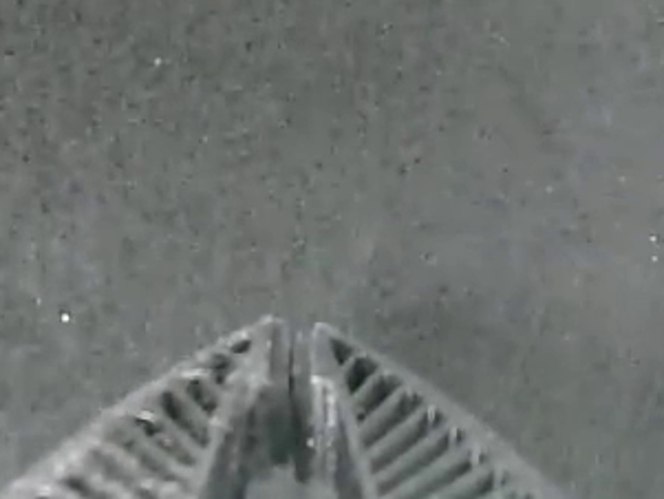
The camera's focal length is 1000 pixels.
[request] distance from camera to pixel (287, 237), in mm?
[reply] ~170 mm
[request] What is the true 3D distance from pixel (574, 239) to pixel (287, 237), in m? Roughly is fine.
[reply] ~0.05 m
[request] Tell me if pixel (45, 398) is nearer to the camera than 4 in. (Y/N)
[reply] N
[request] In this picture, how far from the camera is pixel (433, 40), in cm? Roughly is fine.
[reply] ~18 cm
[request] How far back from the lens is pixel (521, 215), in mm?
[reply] ~174 mm
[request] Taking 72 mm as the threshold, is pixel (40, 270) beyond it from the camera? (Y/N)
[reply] Y
